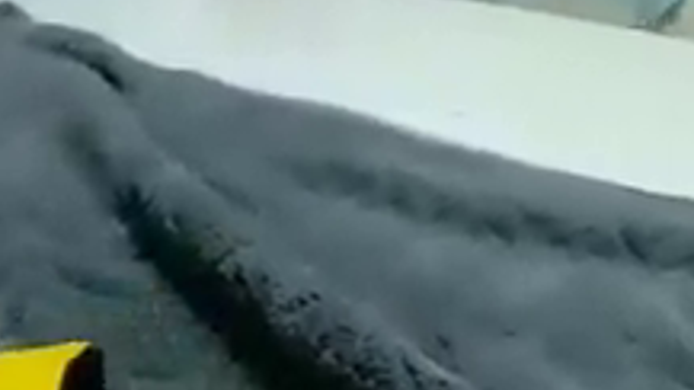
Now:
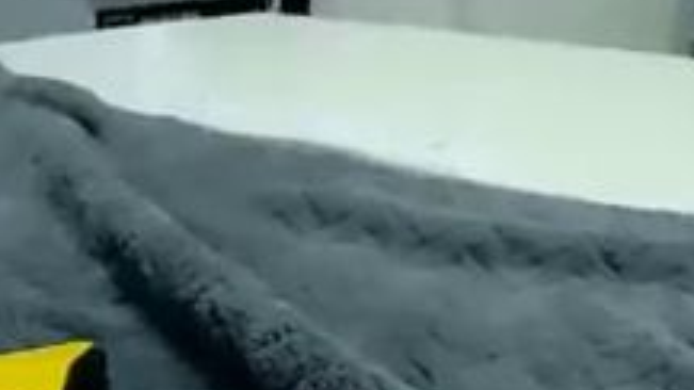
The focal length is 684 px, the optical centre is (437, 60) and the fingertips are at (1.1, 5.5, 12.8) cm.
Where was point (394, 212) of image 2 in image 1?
[418, 183]
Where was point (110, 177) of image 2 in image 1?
[133, 131]
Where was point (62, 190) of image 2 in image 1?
[84, 142]
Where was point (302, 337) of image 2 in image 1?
[327, 305]
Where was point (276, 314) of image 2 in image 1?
[302, 280]
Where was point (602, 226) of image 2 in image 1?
[624, 209]
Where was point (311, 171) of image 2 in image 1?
[335, 135]
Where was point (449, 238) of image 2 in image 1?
[472, 212]
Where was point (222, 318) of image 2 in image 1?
[246, 281]
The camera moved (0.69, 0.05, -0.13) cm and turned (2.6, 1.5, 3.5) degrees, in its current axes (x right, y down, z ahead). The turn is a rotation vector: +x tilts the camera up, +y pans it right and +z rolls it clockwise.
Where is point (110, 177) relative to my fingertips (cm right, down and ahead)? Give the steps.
Same point in image 1: (133, 131)
Lens distortion: too large to triangulate
Estimated depth ≈ 27.7 cm
Right of the camera ≈ -14.6 cm
Down from the camera ≈ 5.2 cm
Offset = (right, down, depth) - fingertips = (-14.6, 5.2, 27.7) - (1.1, 5.5, 12.8) = (-15.7, -0.3, 14.9) cm
Between the fingers? no
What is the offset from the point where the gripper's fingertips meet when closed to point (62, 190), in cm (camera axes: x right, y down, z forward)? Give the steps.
Same point in image 1: (84, 142)
Lens distortion: too large to triangulate
Estimated depth ≈ 28.1 cm
Right of the camera ≈ -17.5 cm
Down from the camera ≈ 6.1 cm
Offset = (right, down, depth) - fingertips = (-17.5, 6.1, 28.1) - (1.1, 5.5, 12.8) = (-18.6, 0.6, 15.3) cm
Between the fingers? no
